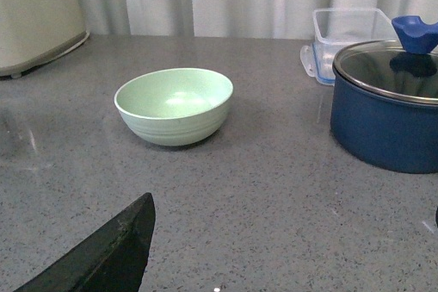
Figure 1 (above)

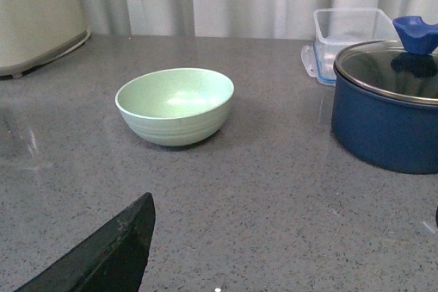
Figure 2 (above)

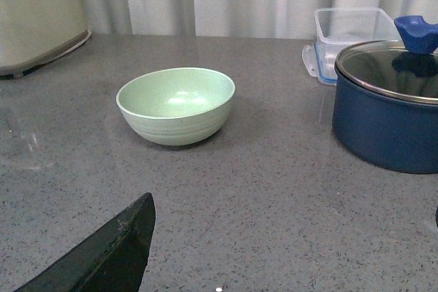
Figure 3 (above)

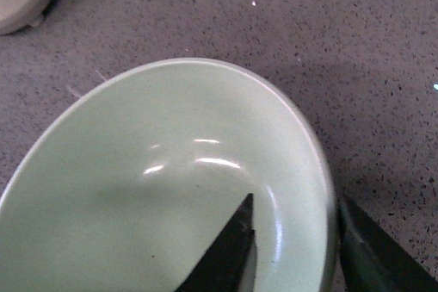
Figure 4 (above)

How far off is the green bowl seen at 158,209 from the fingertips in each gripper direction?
5.8 centimetres to the left, 5.0 centimetres down and 4.9 centimetres forward
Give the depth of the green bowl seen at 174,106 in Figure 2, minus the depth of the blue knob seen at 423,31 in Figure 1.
11.2 centimetres
